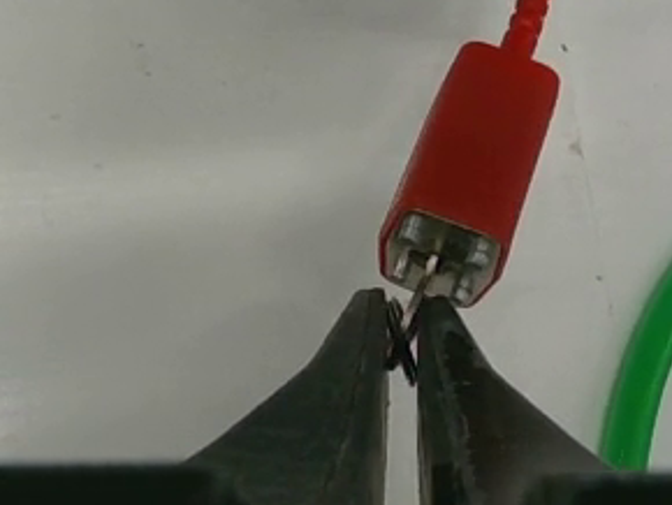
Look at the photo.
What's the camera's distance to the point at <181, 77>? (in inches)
8.7 in

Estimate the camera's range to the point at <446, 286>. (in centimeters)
13.6 cm

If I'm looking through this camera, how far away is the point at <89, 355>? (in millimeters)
208 mm

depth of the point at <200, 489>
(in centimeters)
3.5 cm

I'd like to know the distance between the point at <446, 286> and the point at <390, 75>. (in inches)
4.5 in

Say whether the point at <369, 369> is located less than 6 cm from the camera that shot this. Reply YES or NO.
NO

